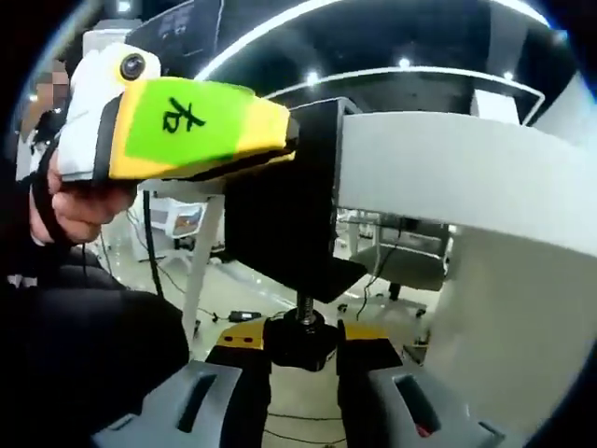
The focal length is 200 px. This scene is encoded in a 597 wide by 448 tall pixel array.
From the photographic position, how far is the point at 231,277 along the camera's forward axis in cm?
140.8

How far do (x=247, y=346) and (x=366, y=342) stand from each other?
51mm

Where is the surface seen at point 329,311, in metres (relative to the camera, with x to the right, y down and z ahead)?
(0.137, 0.525, 1.110)

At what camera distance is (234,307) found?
3.417 feet

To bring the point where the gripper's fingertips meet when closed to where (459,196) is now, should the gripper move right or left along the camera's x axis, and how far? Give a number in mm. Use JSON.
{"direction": "right", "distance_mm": 18}

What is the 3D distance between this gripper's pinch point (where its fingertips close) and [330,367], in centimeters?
79.0

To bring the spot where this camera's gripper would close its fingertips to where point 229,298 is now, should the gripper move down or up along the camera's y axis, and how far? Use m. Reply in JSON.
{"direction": "down", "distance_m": 0.418}

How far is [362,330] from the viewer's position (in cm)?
8.0

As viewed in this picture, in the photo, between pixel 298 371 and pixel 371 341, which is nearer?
pixel 371 341

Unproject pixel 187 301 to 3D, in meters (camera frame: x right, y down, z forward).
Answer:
(-0.440, 0.282, 0.591)

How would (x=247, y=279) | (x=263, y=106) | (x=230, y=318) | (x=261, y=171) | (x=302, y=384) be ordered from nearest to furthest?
1. (x=263, y=106)
2. (x=261, y=171)
3. (x=302, y=384)
4. (x=230, y=318)
5. (x=247, y=279)

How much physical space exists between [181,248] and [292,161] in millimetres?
1768

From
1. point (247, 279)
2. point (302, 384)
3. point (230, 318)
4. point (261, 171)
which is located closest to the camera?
point (261, 171)

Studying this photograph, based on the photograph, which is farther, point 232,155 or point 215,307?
point 215,307

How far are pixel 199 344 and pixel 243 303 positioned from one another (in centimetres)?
43.6

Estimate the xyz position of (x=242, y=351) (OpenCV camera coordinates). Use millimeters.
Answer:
(-27, 52, 66)

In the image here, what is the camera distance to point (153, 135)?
30mm

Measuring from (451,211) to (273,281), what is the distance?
4.926ft

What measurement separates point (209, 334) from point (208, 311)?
21.1 cm

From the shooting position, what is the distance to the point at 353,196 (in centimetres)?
4.3

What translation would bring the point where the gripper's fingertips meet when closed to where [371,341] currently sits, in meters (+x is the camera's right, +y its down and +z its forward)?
(0.017, -0.005, -0.056)

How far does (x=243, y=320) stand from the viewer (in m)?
0.925

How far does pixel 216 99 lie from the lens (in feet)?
0.100

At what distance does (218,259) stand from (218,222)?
1278 mm

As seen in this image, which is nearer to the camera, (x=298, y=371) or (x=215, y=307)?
(x=298, y=371)

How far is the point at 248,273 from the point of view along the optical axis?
1505mm

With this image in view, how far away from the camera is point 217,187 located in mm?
68
